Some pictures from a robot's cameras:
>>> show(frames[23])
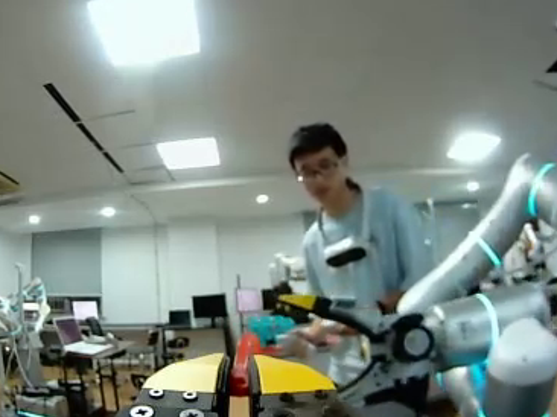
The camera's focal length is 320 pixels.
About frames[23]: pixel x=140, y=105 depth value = 2.33 metres.
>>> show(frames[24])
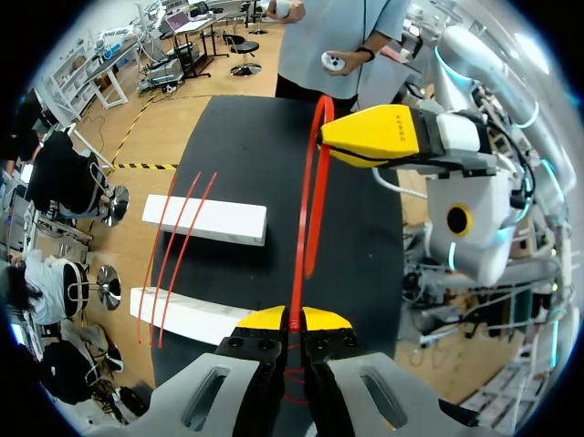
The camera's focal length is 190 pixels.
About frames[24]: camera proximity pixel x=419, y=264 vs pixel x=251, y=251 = Pixel x=251, y=251.
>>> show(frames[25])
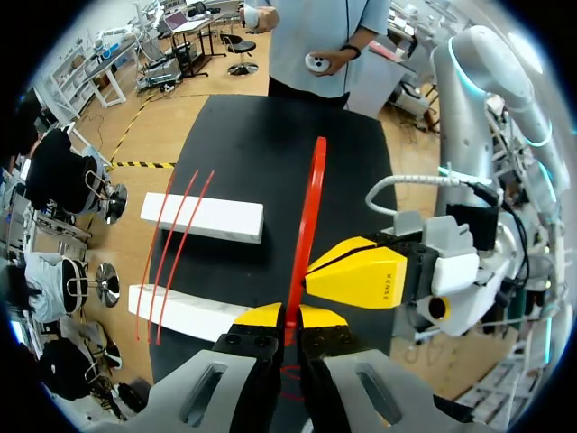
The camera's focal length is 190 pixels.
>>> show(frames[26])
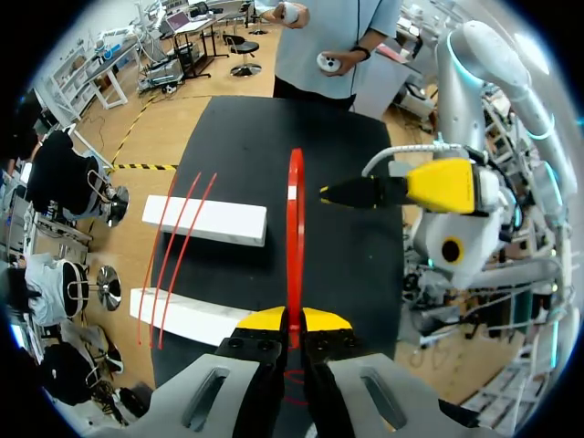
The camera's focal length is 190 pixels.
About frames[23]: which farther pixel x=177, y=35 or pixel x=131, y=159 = Pixel x=131, y=159.
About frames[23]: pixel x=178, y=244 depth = 4.70 metres.
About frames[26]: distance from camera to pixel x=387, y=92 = 1.25 metres.
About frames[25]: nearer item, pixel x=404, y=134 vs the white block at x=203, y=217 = The white block at x=203, y=217.
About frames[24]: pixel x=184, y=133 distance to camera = 1.39 metres.
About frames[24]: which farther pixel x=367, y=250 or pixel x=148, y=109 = Pixel x=148, y=109.
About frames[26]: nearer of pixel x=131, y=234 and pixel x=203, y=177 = Pixel x=203, y=177.
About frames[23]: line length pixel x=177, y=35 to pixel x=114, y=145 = 1.60 metres.
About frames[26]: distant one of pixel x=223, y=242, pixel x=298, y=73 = Pixel x=298, y=73.
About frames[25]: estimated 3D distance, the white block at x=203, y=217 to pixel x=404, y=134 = 2.26 metres.
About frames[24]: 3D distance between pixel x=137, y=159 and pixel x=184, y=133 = 0.53 metres.
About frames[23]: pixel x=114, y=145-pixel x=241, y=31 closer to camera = Pixel x=241, y=31.
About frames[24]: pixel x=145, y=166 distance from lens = 1.27 metres.
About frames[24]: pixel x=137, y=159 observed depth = 1.27 metres.
